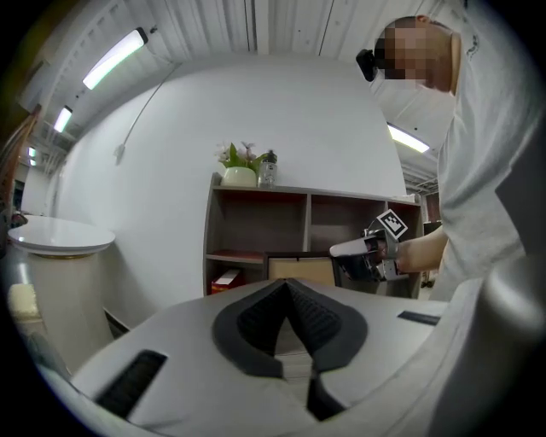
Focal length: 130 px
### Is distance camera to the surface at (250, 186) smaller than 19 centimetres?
No.

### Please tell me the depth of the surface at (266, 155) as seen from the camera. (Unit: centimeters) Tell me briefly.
Roughly 45 centimetres.

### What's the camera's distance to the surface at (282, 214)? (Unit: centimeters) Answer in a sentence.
The surface at (282, 214) sits about 50 centimetres away.

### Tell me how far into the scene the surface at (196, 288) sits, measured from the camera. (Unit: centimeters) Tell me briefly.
Depth: 44 centimetres.

